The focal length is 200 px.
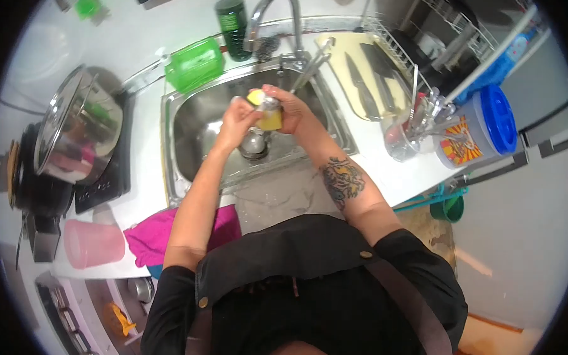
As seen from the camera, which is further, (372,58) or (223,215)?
(372,58)

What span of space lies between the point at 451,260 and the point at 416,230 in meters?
0.558

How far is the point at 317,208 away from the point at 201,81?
17.89 inches

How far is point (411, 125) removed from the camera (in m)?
0.352

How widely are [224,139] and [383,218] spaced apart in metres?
0.307

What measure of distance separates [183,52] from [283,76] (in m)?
0.309

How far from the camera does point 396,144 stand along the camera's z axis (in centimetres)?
38.4

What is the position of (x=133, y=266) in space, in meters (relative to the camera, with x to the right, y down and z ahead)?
(-0.388, 0.228, 0.348)

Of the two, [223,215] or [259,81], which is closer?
[223,215]

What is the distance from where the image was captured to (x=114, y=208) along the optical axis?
0.398m

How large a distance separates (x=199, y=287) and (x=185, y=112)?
0.478 metres

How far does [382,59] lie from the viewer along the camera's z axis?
0.479m

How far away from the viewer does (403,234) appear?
0.216m

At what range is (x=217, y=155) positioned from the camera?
351 mm

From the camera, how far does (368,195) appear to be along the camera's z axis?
0.300 metres

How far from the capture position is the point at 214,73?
18.57 inches

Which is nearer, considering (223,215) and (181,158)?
(223,215)

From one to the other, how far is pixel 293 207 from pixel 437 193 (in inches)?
24.39

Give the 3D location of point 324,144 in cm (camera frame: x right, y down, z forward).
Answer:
(7.2, -5.8, 33.7)

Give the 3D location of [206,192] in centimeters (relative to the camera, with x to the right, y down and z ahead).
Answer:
(-13.9, 2.7, 32.9)

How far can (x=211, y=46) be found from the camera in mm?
444
